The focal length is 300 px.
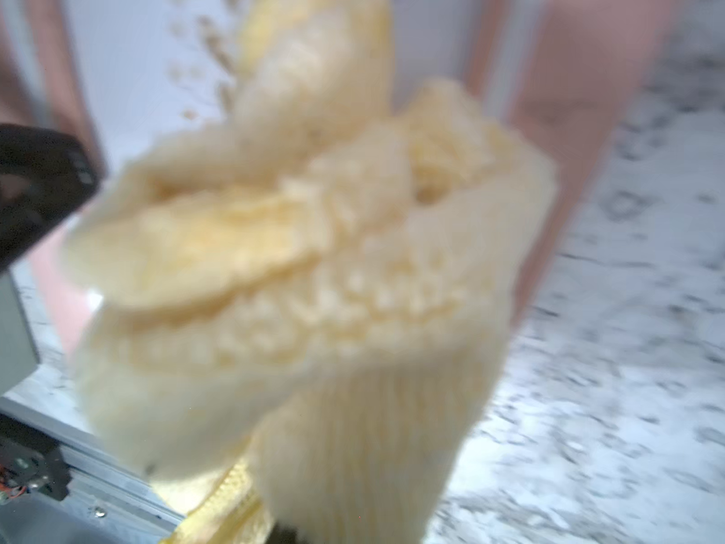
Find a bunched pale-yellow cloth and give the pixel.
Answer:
(315, 282)

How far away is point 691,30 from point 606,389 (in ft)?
0.295

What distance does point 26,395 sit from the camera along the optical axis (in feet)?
0.595

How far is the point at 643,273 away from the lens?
8.6 centimetres

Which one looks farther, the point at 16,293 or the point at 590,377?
the point at 16,293

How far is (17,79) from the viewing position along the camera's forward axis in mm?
89

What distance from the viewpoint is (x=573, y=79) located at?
0.228 feet

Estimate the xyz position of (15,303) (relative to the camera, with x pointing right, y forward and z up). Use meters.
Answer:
(-0.174, 0.140, -0.015)

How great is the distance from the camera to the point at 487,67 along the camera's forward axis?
7.0 centimetres

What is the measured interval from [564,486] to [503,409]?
0.044 meters

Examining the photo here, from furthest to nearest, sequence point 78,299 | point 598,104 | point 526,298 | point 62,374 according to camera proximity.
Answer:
point 62,374 > point 78,299 > point 526,298 > point 598,104

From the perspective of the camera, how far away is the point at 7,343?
0.477 ft

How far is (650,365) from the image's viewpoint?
9.8 cm

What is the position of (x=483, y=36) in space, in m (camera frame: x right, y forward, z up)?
(0.026, 0.068, 0.048)

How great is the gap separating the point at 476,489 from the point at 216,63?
173mm

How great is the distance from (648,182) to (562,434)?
0.272 ft

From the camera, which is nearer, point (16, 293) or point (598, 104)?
point (598, 104)

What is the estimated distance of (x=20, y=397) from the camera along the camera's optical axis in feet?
0.605
